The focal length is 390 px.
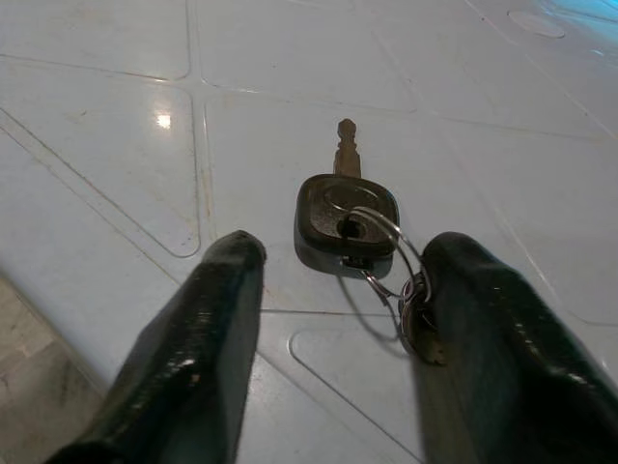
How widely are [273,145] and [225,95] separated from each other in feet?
0.12

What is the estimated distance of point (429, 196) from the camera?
0.15 meters

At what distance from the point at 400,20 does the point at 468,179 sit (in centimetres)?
16.4

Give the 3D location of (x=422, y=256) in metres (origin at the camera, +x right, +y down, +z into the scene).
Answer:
(0.032, 0.008, 0.109)

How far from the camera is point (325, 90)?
18.4cm

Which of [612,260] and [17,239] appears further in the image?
[612,260]

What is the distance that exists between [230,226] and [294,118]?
0.216 feet

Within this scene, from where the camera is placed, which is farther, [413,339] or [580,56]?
[580,56]

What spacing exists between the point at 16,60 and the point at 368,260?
0.526 ft

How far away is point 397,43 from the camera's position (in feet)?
0.79

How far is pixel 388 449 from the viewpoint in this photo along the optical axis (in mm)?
87

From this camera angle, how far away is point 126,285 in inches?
3.98

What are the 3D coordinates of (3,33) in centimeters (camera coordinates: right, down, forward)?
(-13.1, -8.3, 16.6)

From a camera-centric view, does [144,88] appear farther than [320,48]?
No

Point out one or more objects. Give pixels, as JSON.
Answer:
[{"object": "ring", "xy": [395, 231]}]

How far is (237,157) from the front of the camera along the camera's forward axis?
0.14 meters

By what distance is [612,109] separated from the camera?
23.6 cm

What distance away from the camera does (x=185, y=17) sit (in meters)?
0.21
